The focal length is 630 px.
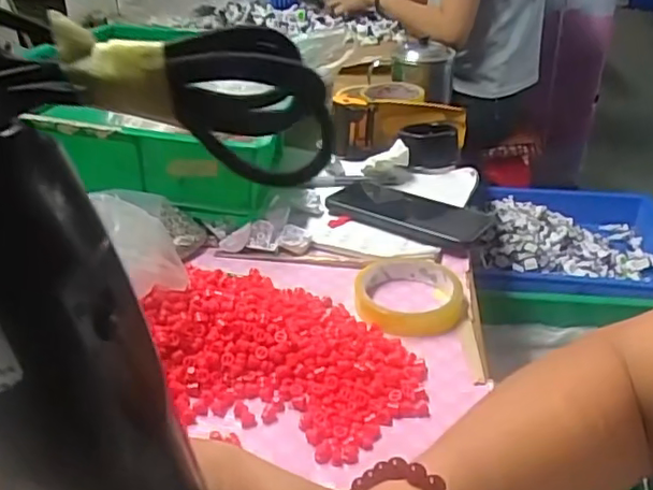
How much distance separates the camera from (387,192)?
74.2 cm

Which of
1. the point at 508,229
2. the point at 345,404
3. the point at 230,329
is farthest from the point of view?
the point at 508,229

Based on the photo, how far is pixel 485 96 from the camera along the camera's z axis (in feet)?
5.162

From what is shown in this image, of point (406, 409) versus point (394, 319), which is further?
point (394, 319)

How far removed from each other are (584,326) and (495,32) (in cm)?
88.7

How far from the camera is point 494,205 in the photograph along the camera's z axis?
1395 mm

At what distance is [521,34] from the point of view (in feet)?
5.121

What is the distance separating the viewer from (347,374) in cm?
44.9

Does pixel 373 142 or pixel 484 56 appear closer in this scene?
pixel 373 142

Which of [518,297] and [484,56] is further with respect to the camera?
[484,56]

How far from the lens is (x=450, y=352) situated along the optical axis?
1.615 ft

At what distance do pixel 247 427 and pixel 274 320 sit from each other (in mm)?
91

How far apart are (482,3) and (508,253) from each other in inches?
27.59

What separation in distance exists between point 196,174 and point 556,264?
0.830 meters

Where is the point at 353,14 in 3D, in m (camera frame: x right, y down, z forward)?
(0.076, -0.639, 1.754)

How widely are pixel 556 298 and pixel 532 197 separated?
514mm

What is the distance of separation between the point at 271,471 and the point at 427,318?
1.088 feet

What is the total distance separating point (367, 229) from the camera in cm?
65.6

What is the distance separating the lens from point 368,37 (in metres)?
1.546

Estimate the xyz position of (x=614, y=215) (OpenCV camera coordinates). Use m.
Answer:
(0.681, -0.070, 1.493)

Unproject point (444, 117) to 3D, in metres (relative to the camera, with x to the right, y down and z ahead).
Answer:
(0.155, -0.167, 0.831)

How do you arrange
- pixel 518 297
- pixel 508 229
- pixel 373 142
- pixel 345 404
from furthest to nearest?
1. pixel 508 229
2. pixel 518 297
3. pixel 373 142
4. pixel 345 404

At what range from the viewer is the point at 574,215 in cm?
144.0
